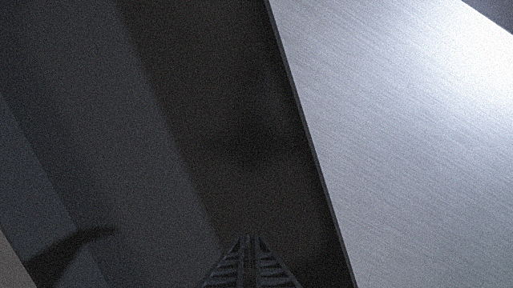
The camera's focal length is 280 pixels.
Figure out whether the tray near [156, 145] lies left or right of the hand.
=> Left.
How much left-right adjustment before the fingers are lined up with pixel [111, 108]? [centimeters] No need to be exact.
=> Left: 9 cm.
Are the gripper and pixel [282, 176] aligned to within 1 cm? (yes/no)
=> No.
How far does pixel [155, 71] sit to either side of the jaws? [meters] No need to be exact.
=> Left: 0.06 m.
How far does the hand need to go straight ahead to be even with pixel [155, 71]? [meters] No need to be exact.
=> Around 0.06 m.
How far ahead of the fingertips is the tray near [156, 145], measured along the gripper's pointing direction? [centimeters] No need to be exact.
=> Around 6 cm.
